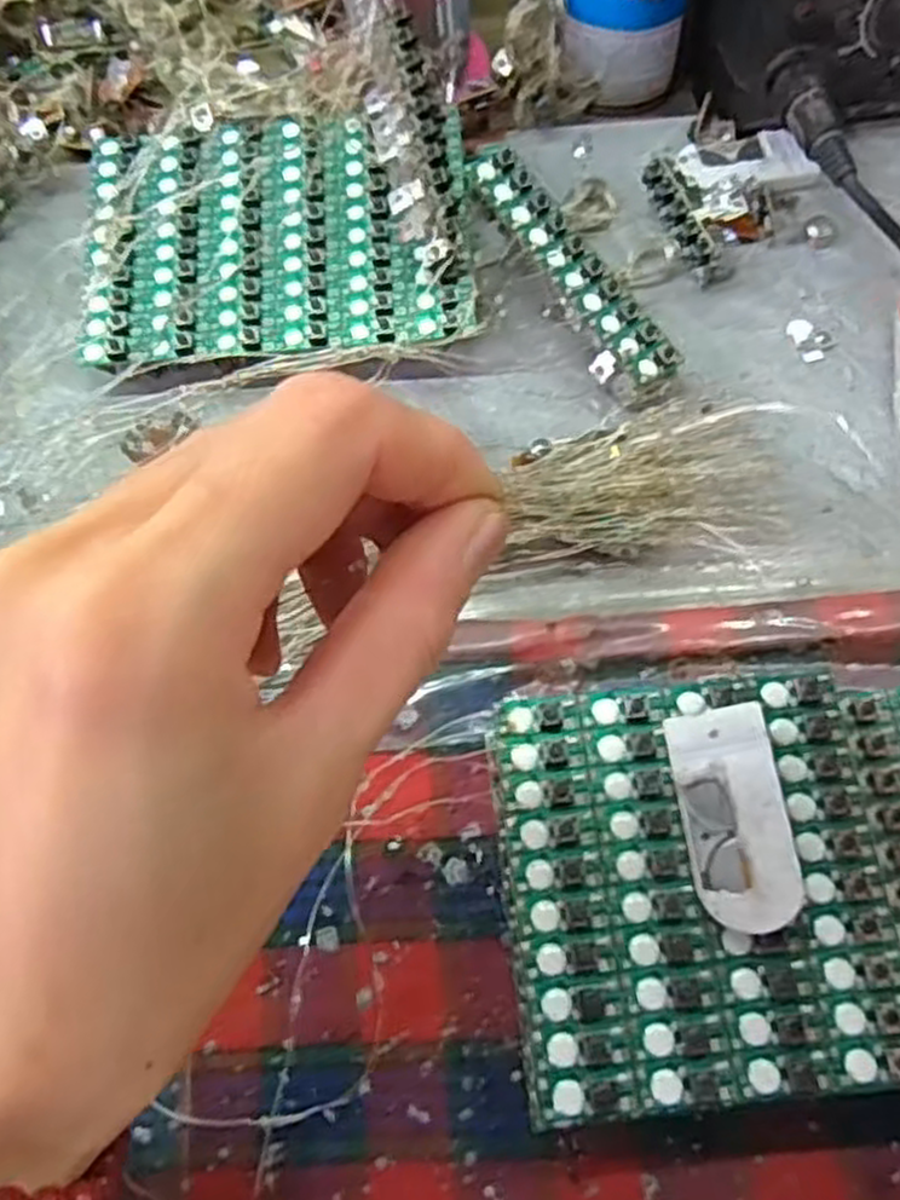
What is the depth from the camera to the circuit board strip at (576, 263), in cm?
29.7
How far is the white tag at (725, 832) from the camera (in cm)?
21.5
